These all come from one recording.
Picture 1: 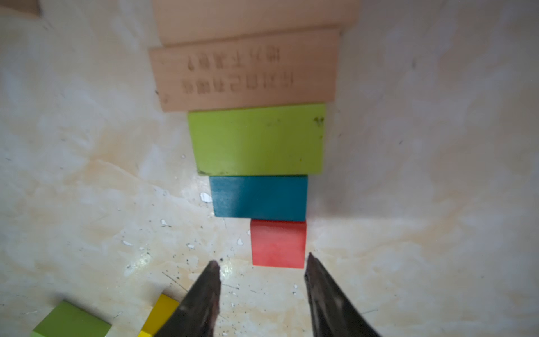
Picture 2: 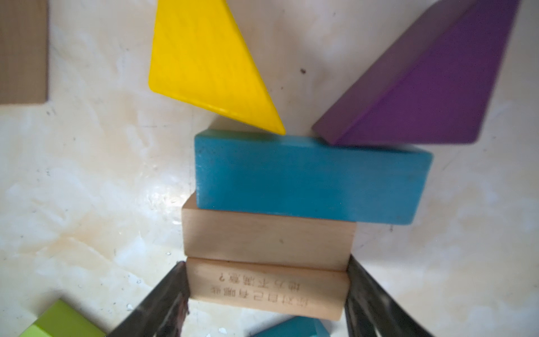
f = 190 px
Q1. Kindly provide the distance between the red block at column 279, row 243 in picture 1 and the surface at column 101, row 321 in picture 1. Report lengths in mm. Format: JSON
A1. {"answer_mm": 207}

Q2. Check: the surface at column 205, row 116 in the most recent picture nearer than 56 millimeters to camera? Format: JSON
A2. {"answer": false}

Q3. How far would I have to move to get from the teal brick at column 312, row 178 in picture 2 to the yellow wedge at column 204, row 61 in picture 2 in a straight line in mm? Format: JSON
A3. {"answer_mm": 51}

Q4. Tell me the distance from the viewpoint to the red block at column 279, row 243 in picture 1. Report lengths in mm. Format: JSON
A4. {"answer_mm": 106}

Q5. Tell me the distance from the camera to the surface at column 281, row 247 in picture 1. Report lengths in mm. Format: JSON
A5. {"answer_mm": 106}

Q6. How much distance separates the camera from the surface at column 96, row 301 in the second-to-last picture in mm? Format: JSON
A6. {"answer_mm": 172}

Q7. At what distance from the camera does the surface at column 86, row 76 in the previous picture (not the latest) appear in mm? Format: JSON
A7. {"answer_mm": 99}

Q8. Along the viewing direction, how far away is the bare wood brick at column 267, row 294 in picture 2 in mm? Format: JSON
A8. {"answer_mm": 87}

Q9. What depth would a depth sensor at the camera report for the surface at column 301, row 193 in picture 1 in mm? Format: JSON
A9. {"answer_mm": 95}

